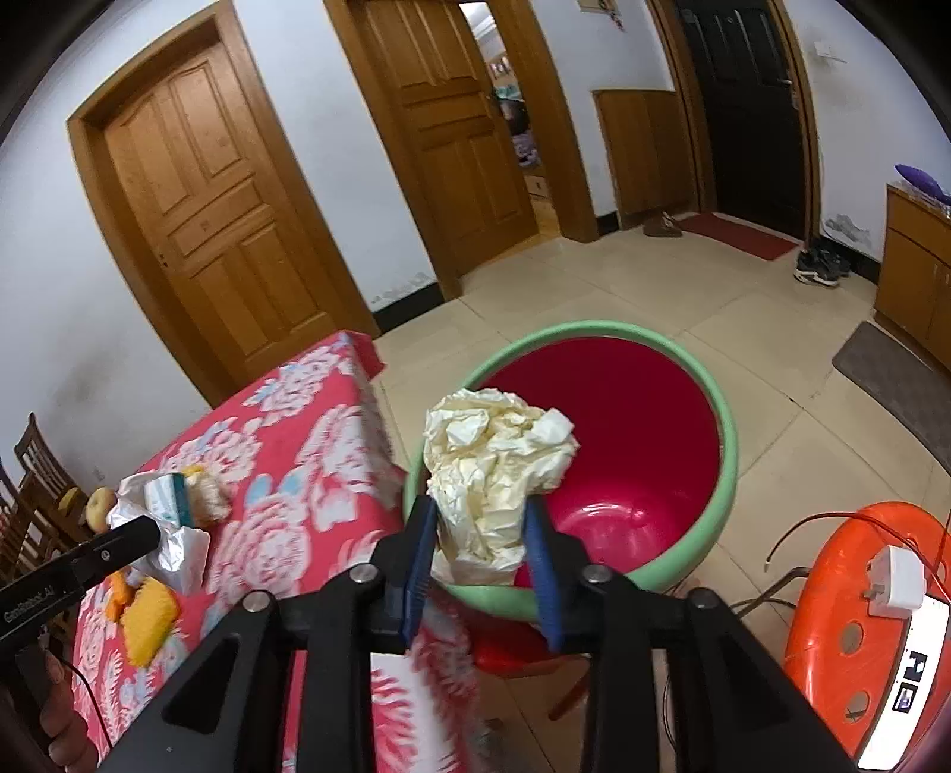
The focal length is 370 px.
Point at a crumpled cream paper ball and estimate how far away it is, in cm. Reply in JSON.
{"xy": [497, 461], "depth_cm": 12.2}
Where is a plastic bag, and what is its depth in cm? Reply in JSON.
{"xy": [179, 544], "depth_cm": 19.9}
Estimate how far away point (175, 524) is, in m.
0.206
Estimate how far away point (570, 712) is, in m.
0.456
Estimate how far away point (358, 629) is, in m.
0.061
